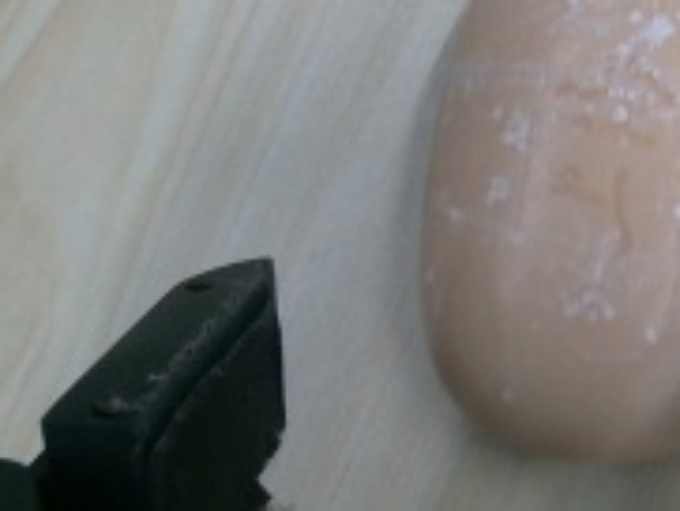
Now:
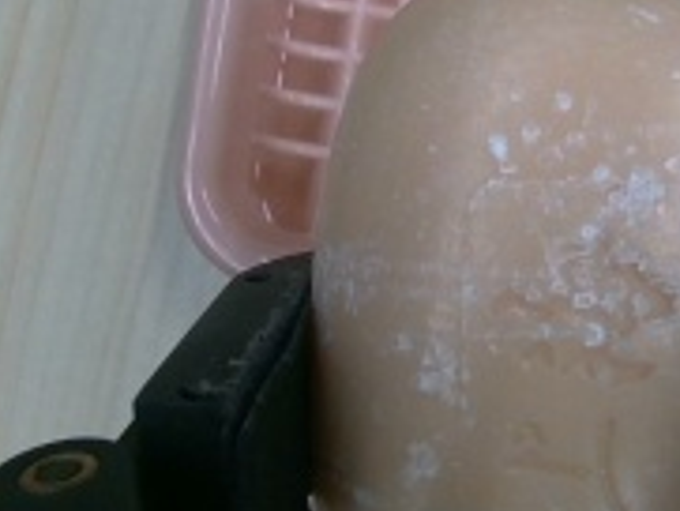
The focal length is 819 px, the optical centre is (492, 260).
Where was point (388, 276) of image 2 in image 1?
moved
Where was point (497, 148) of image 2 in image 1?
moved
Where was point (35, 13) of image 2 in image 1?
out of view
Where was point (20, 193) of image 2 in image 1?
out of view
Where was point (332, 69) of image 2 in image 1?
out of view
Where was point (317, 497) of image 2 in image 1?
on the gripper
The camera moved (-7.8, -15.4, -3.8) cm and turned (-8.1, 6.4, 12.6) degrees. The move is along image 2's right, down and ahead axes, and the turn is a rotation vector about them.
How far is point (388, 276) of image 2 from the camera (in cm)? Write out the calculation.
In image 1: it moved, so can't triangulate
Estimated depth ≈ 7.7 cm
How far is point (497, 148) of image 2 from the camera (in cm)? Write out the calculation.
In image 1: it moved, so can't triangulate
Estimated depth ≈ 7.4 cm
